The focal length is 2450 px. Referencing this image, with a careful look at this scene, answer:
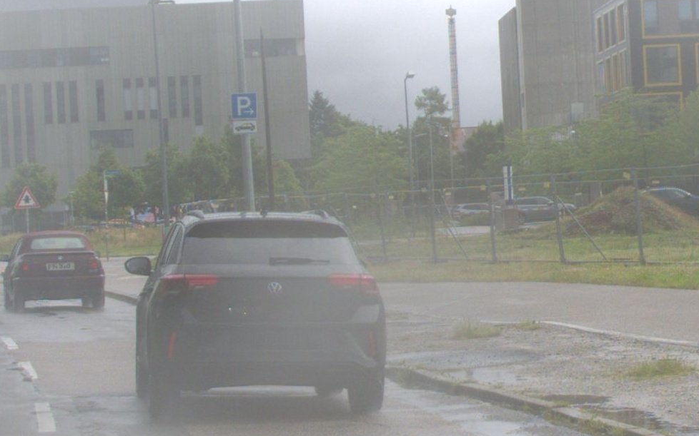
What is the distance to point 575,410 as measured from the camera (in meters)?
18.2

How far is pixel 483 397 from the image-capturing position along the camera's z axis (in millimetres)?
20816

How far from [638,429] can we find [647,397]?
2662 millimetres

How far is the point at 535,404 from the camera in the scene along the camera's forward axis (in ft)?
62.7

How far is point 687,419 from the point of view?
1687cm

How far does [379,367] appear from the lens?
17526 millimetres

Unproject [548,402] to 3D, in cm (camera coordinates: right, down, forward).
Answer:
(156, 143, 1913)

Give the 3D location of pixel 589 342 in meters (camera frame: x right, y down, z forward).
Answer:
(2.56, 1.32, 26.03)

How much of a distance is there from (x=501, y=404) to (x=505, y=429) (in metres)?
2.60

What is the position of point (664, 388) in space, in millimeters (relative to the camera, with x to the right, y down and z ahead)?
(2543, 1373, 19709)

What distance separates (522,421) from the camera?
17851 millimetres

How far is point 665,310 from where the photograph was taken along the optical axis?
2937 cm

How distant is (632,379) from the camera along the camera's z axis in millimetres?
20894

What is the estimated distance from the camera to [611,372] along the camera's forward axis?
21798 millimetres
